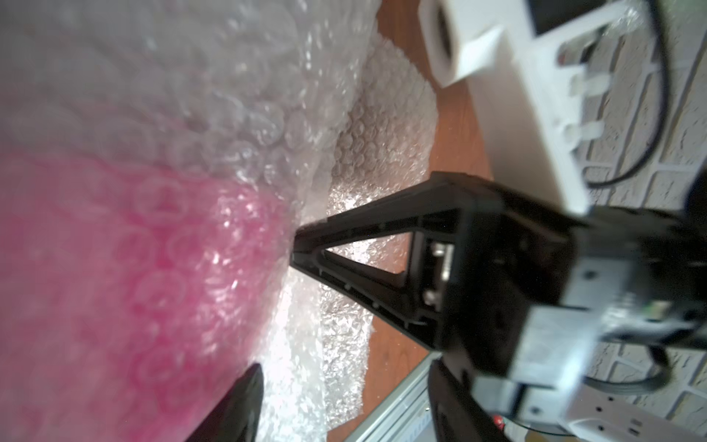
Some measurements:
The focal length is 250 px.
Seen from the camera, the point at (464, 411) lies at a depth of 2.7 in.
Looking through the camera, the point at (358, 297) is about 5.3 in away.
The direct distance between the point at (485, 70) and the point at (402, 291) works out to 3.9 in.
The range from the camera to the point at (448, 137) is 9.8 in.
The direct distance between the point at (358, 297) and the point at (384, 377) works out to 8.1 in.
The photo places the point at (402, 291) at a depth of 5.1 in.
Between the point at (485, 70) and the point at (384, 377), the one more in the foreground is the point at (485, 70).
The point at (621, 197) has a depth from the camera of 19.6 in.
